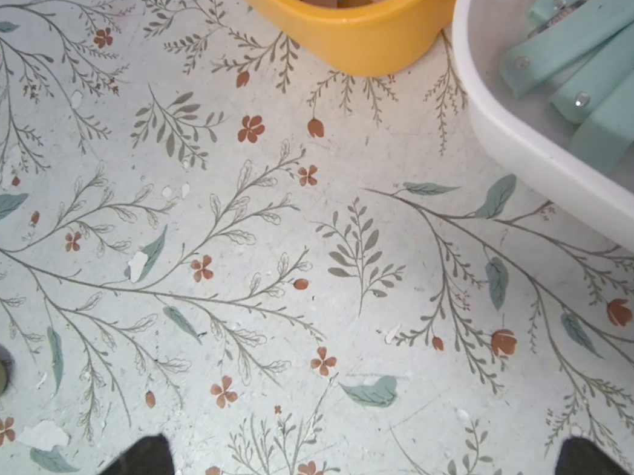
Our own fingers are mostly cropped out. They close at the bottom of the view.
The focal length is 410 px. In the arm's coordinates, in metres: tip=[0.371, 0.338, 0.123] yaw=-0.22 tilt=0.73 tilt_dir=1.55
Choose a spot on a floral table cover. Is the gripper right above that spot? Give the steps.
Floral table cover: at (238, 235)
Spot straight below the gripper: (405, 402)
Error right in the image ≈ -0.093 m
Error up in the image ≈ 0.081 m
Image right, in the arm's axes = (cos(yaw), sin(yaw)) = (cos(-0.22), sin(-0.22)) = (0.976, -0.218)
Image up, in the arm's axes = (-sin(yaw), cos(yaw)) = (0.218, 0.976)
Move = error right * image right + error up * image up = -0.093 * (0.976, -0.218) + 0.081 * (0.218, 0.976) = (-0.073, 0.099) m
Goal = tip + move = (0.371, 0.338) + (-0.073, 0.099) = (0.298, 0.437) m
Length of the move = sqrt((-0.073)^2 + 0.099^2) = 0.123 m
Lined up (within 0.02 m)? 0.123 >= 0.02, so no
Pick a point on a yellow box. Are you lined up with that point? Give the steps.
Yellow box: at (367, 36)
Spot straight below the gripper: (405, 402)
Error right in the image ≈ -0.010 m
Error up in the image ≈ 0.148 m
Image right, in the arm's axes = (cos(yaw), sin(yaw)) = (cos(-0.22), sin(-0.22)) = (0.976, -0.218)
Image up, in the arm's axes = (-sin(yaw), cos(yaw)) = (0.218, 0.976)
Move = error right * image right + error up * image up = -0.010 * (0.976, -0.218) + 0.148 * (0.218, 0.976) = (0.023, 0.147) m
Goal = tip + move = (0.371, 0.338) + (0.023, 0.147) = (0.394, 0.485) m
Length of the move = sqrt(0.023^2 + 0.147^2) = 0.149 m
Lined up (within 0.02 m)? 0.149 >= 0.02, so no
